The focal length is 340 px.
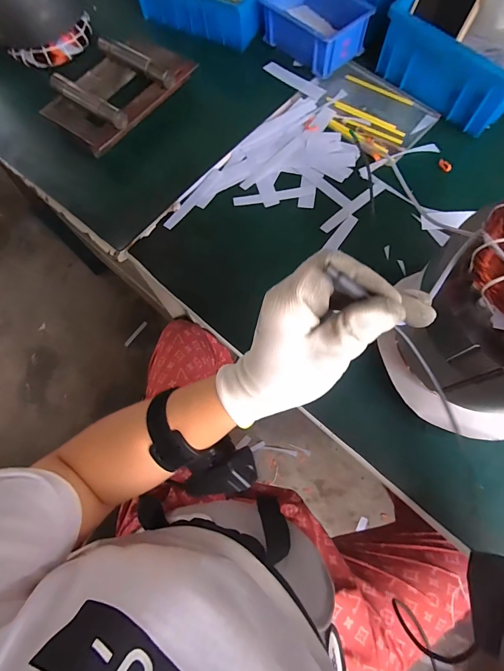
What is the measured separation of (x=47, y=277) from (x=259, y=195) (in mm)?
1222

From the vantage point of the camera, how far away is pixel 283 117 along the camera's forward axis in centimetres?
48.5

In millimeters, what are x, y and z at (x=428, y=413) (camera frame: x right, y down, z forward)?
(182, 81, 345)

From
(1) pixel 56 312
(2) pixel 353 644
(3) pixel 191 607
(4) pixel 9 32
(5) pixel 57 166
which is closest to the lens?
(3) pixel 191 607

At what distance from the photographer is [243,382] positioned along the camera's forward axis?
0.234m

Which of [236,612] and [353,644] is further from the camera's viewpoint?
[353,644]

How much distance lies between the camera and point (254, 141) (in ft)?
1.575

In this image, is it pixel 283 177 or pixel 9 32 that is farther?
pixel 9 32

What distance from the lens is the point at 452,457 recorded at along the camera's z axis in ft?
1.142

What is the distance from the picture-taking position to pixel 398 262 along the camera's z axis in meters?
0.418

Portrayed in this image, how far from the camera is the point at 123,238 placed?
0.437 metres

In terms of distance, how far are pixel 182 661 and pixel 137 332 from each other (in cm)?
113.6

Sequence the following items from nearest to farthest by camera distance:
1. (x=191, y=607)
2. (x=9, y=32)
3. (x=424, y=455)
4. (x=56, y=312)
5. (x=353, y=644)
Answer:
(x=191, y=607), (x=424, y=455), (x=353, y=644), (x=9, y=32), (x=56, y=312)

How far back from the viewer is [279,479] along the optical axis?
3.455ft

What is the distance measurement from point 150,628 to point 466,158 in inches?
23.79

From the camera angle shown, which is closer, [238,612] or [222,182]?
[238,612]

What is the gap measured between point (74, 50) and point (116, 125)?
25.5cm

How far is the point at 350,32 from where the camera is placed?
1.558ft

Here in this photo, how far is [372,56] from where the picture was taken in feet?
1.664

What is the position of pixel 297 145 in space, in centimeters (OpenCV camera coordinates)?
(6.5, -26.9, 47.4)

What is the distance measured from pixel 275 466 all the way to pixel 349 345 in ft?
3.154

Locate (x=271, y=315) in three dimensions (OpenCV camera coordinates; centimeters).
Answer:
(1.2, -1.2, 20.4)

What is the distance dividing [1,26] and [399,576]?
41.10 inches
